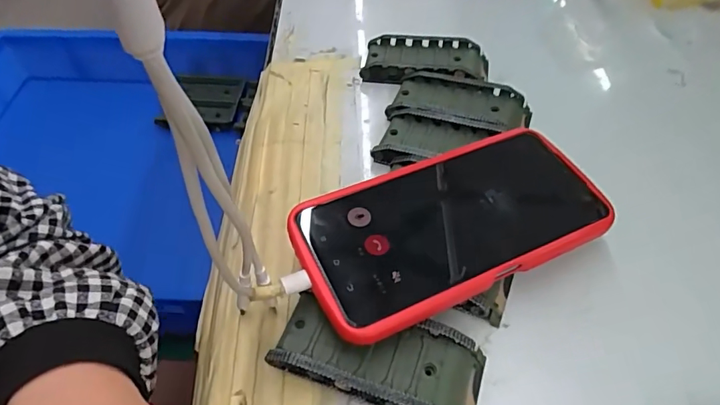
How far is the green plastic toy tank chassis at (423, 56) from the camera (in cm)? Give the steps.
Edge pixels: (366, 58), (488, 63)
Physical span ≈ 9.7 cm
Apparent span = √((488 − 366)² + (63 − 58)²) = 122 px
Focal length ≈ 490 px
Depth = focal length × physical span / apparent span = 490 × 9.7 / 122 = 39.0 cm
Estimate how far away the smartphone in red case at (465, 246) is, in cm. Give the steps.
Edge pixels: (311, 291), (579, 168)
Physical span ≈ 15.7 cm
Apparent span = √((579 − 311)² + (291 − 168)²) = 295 px
Depth = focal length × physical span / apparent span = 490 × 15.7 / 295 = 26.1 cm
